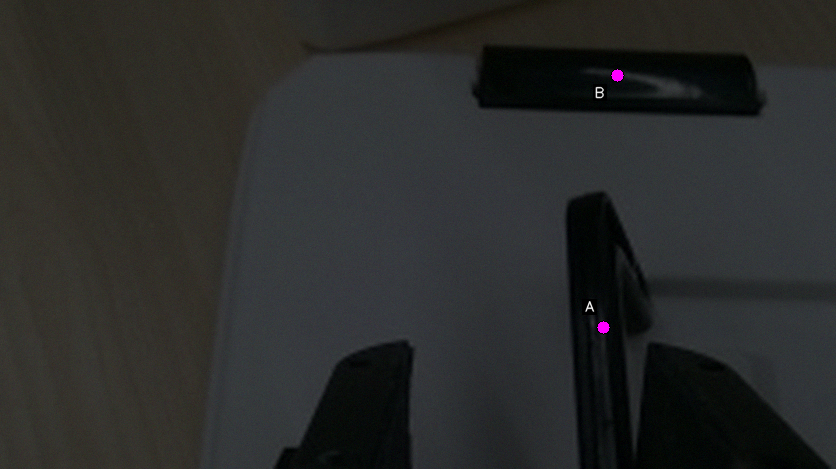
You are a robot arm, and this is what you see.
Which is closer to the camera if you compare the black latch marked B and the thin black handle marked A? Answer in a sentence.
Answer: Comparing how far the black latch marked B and the thin black handle marked A are from the camera, the nearer is the thin black handle.
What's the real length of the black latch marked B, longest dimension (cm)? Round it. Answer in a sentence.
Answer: The maximum extent of the black latch marked B is roughly 7 centimetres.
